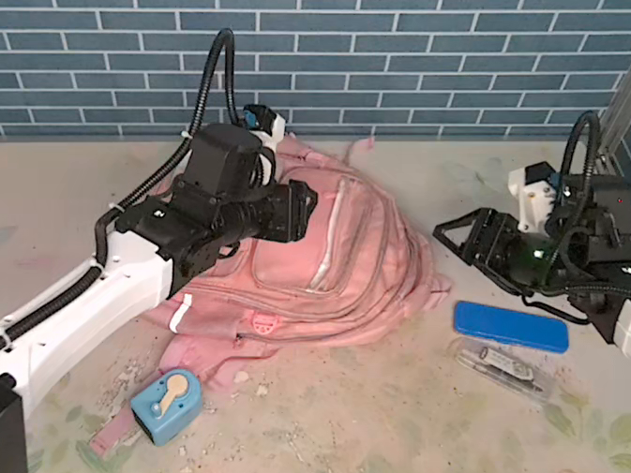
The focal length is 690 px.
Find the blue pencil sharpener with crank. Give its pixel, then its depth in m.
(171, 402), 0.847 m
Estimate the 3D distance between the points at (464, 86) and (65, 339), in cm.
89.3
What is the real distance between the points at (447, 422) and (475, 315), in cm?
16.8
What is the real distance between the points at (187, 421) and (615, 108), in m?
0.92
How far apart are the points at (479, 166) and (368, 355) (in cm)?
43.5
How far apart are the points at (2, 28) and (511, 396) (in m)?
0.94
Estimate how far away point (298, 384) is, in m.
0.94
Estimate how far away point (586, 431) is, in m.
0.91
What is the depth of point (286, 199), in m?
0.74
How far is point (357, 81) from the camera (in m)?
1.17
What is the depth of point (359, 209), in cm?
100.2
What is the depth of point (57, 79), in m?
1.17
